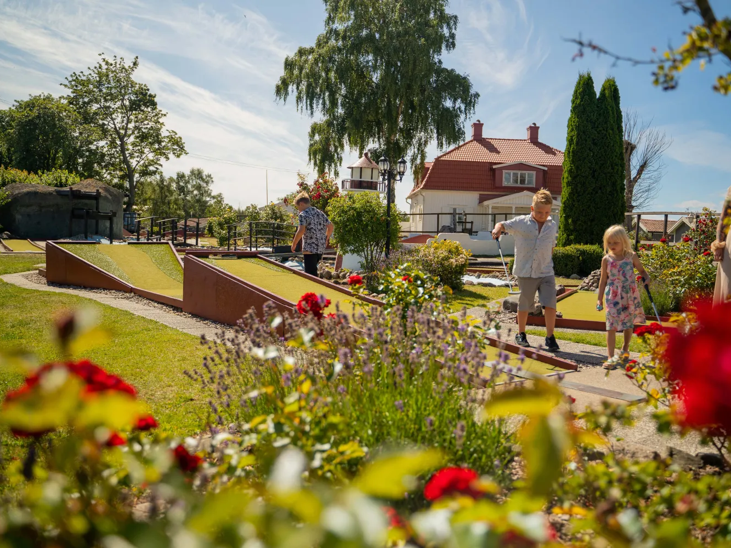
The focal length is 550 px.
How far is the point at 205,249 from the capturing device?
19188 millimetres

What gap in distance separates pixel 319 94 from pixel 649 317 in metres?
18.7

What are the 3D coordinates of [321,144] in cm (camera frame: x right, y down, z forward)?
(-193, -571, 2427)

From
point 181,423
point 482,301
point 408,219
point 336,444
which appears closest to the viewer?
point 336,444

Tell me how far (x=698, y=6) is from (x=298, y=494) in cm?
182

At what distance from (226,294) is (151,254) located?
248 inches

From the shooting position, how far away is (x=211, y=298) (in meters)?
7.78

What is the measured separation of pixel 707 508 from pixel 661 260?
911cm

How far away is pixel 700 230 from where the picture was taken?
10116 millimetres

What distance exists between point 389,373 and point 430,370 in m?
0.21

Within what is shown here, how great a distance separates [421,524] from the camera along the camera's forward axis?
2.47 ft

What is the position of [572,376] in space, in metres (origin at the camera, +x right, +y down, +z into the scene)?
(1.84, 0.91, 4.84)

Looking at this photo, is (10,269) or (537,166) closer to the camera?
(10,269)

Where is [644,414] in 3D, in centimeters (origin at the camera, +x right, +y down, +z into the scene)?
(155, 78, 301)

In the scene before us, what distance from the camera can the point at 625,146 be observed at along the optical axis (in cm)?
3147

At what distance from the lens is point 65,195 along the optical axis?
20923 mm

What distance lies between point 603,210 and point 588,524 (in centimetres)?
1865

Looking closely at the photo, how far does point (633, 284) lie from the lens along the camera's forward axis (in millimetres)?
5559

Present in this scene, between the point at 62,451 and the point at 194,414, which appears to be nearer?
the point at 62,451

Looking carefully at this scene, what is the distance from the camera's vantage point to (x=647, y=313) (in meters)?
8.57

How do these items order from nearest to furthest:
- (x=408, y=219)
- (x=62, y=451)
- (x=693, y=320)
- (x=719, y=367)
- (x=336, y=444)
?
(x=719, y=367) < (x=62, y=451) < (x=336, y=444) < (x=693, y=320) < (x=408, y=219)

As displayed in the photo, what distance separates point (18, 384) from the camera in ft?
14.5

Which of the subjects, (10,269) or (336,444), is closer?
(336,444)
